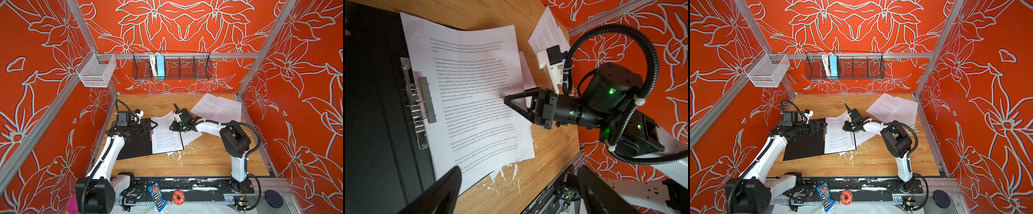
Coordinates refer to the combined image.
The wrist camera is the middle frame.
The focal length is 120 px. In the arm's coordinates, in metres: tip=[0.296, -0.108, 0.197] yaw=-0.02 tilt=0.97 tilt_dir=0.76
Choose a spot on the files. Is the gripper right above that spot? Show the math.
Files: pixel (471, 92)
Going straight down, the gripper lands at: (444, 145)
Gap right in the picture: about 0.043 m
Gap up in the picture: about 0.099 m
Picture right, in the arm's axes = (cos(yaw), sin(yaw)) = (cos(-0.02), sin(-0.02)) = (1.000, -0.020)
Picture up, in the arm's axes = (-sin(yaw), cos(yaw)) = (0.020, 1.000)
Move = gap right * picture right + gap up * picture up = 0.043 * (1.000, -0.020) + 0.099 * (0.020, 1.000) = (0.045, 0.098) m
Target = tip + move = (0.296, -0.108) + (0.045, 0.098) = (0.341, -0.010) m
Length of the move = sqrt(0.045^2 + 0.098^2) = 0.108 m
Lined up (within 0.02 m)? 0.108 >= 0.02, so no
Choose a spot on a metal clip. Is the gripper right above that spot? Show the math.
Metal clip: pixel (425, 100)
Going straight down, the gripper lands at: (444, 145)
Gap right in the picture: about -0.037 m
Gap up in the picture: about 0.071 m
Picture right, in the arm's axes = (cos(yaw), sin(yaw)) = (cos(-0.02), sin(-0.02)) = (1.000, -0.020)
Picture up, in the arm's axes = (-sin(yaw), cos(yaw)) = (0.020, 1.000)
Move = gap right * picture right + gap up * picture up = -0.037 * (1.000, -0.020) + 0.071 * (0.020, 1.000) = (-0.036, 0.072) m
Target = tip + move = (0.296, -0.108) + (-0.036, 0.072) = (0.260, -0.036) m
Length of the move = sqrt((-0.036)^2 + 0.072^2) = 0.080 m
Lined up (within 0.02 m)? 0.080 >= 0.02, so no
